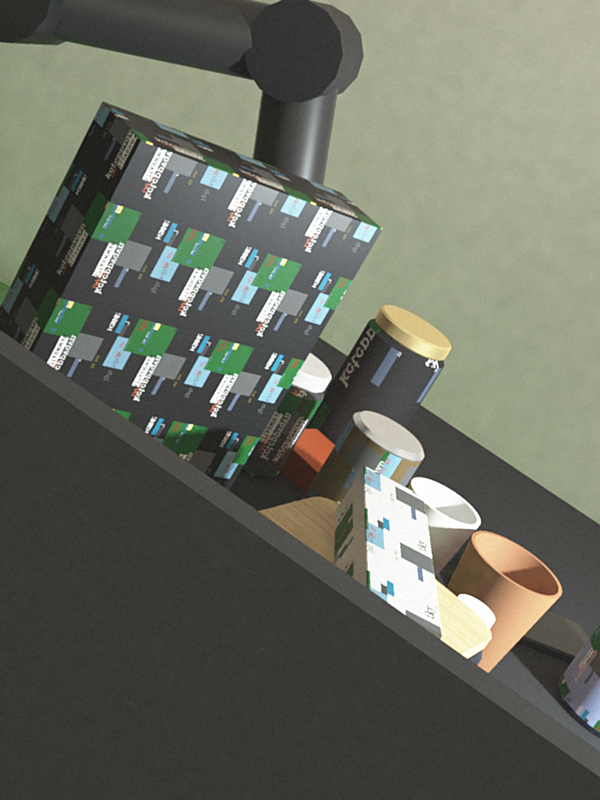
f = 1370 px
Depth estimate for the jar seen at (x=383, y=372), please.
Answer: About 128.4 centimeters
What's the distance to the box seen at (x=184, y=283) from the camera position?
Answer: About 86.7 centimeters
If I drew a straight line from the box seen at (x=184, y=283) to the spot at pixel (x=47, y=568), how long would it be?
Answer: About 31.9 centimeters
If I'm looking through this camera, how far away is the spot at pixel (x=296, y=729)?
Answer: About 56.0 centimeters
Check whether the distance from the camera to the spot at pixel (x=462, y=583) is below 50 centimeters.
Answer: No
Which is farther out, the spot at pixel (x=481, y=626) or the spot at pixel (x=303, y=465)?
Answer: The spot at pixel (x=303, y=465)
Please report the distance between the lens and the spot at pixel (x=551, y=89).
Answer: About 351.9 centimeters
